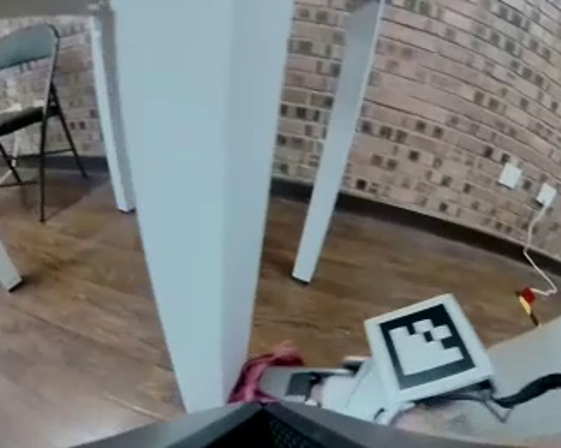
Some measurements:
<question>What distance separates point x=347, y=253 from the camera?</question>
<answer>89.5 centimetres</answer>
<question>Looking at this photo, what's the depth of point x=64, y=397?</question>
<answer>32.9 centimetres</answer>
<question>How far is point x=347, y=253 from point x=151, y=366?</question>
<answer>70.1 centimetres</answer>
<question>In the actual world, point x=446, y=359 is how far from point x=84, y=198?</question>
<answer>130.2 centimetres</answer>
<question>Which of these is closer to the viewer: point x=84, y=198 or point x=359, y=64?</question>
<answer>point x=359, y=64</answer>
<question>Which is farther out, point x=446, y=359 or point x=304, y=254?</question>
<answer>point x=304, y=254</answer>
